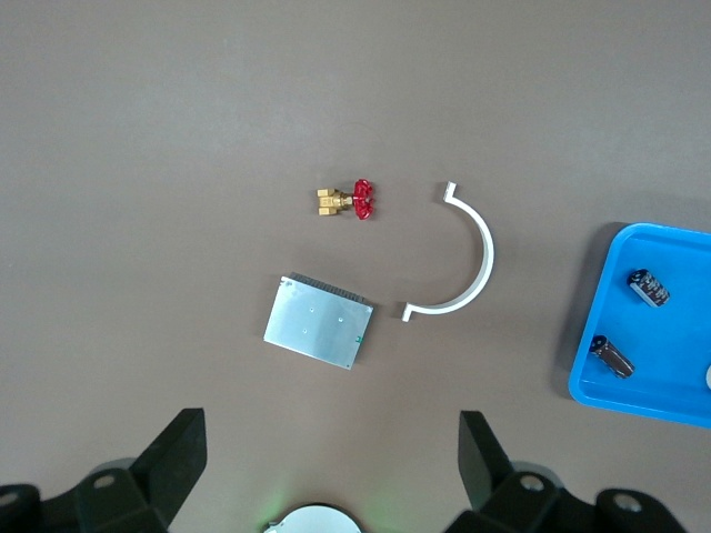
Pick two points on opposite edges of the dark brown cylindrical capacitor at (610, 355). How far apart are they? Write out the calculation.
True size ≈ 7.0 cm
Edges: (593, 338), (630, 376)
Size in pixels = sqrt((630 - 593)^2 + (376 - 338)^2) = 53 px
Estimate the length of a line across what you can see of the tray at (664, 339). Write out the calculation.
True size ≈ 26.5 cm
Edges: (637, 414), (673, 228)
Size in pixels = sqrt((673 - 637)^2 + (414 - 228)^2) = 189 px
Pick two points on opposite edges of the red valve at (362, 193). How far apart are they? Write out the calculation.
True size ≈ 5.1 cm
Edges: (361, 179), (365, 219)
Size in pixels = sqrt((365 - 361)^2 + (219 - 179)^2) = 40 px
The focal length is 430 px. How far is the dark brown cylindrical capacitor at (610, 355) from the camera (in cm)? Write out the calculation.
Distance from the camera = focal length * true size / size in pixels = 430 * 7.0 / 53 = 56.8 cm
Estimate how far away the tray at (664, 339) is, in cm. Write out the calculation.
Distance from the camera = focal length * true size / size in pixels = 430 * 26.5 / 189 = 60.3 cm
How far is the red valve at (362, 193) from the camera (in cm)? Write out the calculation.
Distance from the camera = focal length * true size / size in pixels = 430 * 5.1 / 40 = 54.8 cm
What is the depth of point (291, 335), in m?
0.60
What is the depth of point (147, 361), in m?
0.66
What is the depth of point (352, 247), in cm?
60.4
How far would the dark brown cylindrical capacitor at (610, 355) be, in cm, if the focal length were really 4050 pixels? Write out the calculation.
Distance from the camera = focal length * true size / size in pixels = 4050 * 7.0 / 53 = 534.9 cm
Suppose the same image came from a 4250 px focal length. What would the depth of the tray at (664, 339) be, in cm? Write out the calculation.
Distance from the camera = focal length * true size / size in pixels = 4250 * 26.5 / 189 = 595.9 cm
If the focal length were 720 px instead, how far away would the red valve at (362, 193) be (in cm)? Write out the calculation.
Distance from the camera = focal length * true size / size in pixels = 720 * 5.1 / 40 = 91.8 cm
